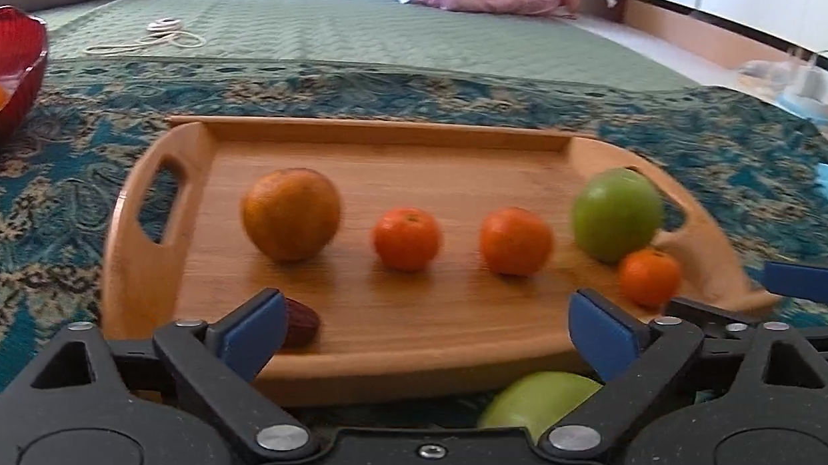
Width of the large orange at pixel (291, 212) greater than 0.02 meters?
yes
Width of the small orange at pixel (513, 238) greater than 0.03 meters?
yes
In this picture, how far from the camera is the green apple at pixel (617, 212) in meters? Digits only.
0.28
